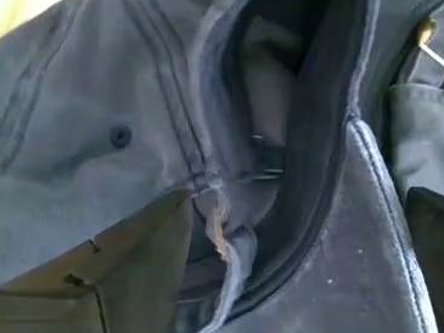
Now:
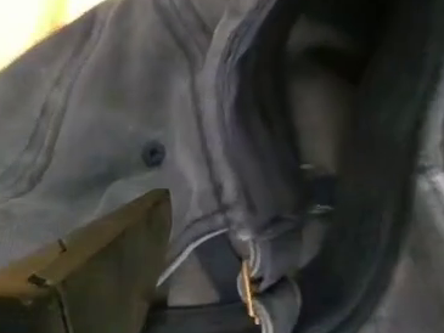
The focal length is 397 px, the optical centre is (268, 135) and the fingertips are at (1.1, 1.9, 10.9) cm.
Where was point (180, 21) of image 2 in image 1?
[146, 17]
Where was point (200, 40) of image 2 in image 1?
[164, 35]
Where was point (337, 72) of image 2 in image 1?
[282, 62]
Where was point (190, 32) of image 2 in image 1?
[155, 27]
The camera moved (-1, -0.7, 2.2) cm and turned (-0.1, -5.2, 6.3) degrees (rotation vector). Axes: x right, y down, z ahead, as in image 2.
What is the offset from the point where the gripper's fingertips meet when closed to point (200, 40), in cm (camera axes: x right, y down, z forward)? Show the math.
In image 1: (164, 35)
Lens distortion: small
Corrected for the turn = (164, 35) rotated by (0.1, 5.2, -6.3) degrees = (192, 46)
Parallax in x = 192 - 200 = -8 px, too small to triangulate
Estimated depth: about 14.3 cm
Right of the camera = (x - centre x) * depth / focal length = (200 - 268) * 14.3 / 397 = -2.4 cm
Down from the camera = (y - centre y) * depth / focal length = (40 - 135) * 14.3 / 397 = -3.4 cm
From the fingertips = (right, down, depth) - fingertips = (-2.4, -3.4, 14.3) - (1.1, 1.9, 10.9) = (-3.5, -5.3, 3.4) cm
Is that point where the fingertips would close? no
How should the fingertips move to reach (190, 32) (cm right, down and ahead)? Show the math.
In image 1: (155, 27)
Lens distortion: small
Corrected for the turn = (155, 27) rotated by (0.1, 5.2, -6.3) degrees = (182, 40)
Parallax in x = 182 - 190 = -8 px, too small to triangulate
Estimated depth: about 14.4 cm
Right of the camera = (x - centre x) * depth / focal length = (190 - 268) * 14.4 / 397 = -2.8 cm
Down from the camera = (y - centre y) * depth / focal length = (32 - 135) * 14.4 / 397 = -3.7 cm
From the fingertips = (right, down, depth) - fingertips = (-2.8, -3.7, 14.4) - (1.1, 1.9, 10.9) = (-3.9, -5.6, 3.5) cm
Is that point where the fingertips would close? no
